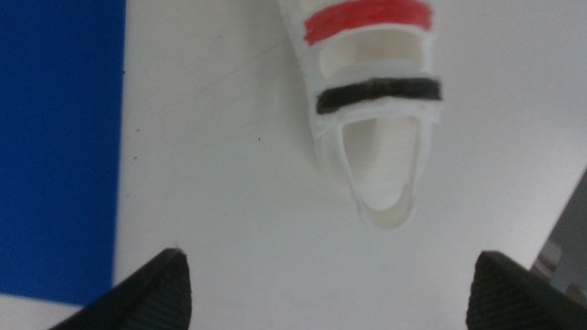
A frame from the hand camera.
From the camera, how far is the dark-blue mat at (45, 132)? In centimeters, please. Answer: Maybe 20 cm.
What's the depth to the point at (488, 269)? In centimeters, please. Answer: I'd estimate 11 cm.
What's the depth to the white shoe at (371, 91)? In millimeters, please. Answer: About 142 mm.
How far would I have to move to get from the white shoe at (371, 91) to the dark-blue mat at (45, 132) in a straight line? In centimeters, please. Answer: Roughly 14 cm in a straight line.
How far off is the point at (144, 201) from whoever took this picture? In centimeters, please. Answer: Its depth is about 21 cm.
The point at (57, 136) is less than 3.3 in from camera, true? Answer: No
